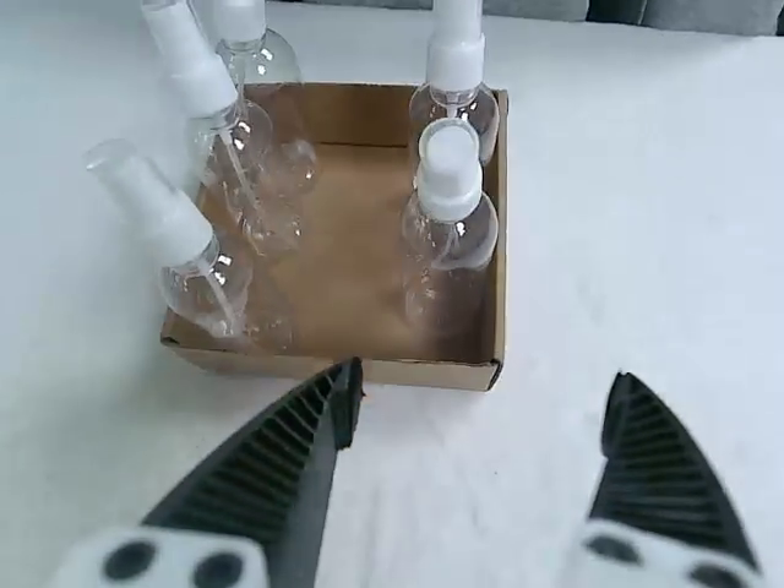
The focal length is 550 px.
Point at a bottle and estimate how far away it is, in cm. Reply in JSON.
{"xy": [208, 282], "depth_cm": 20.5}
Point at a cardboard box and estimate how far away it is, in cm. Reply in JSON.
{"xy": [338, 282], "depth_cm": 31.3}
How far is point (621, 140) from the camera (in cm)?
35.1
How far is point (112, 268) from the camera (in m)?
0.316
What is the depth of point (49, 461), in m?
0.275
